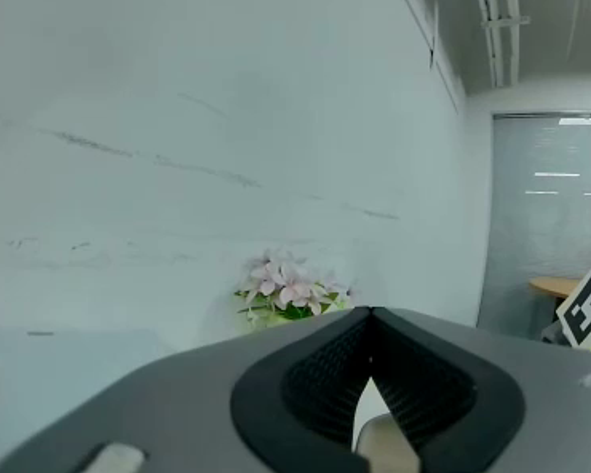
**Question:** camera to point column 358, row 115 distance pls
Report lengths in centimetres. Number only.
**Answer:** 64.6

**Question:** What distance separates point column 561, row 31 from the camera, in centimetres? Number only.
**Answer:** 94.5

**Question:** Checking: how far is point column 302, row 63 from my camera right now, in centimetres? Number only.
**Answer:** 47.5

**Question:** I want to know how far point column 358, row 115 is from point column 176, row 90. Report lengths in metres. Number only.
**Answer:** 0.508

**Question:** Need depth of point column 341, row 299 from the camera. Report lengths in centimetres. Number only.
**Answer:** 46.1

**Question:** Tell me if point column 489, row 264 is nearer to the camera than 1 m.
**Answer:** Nope.

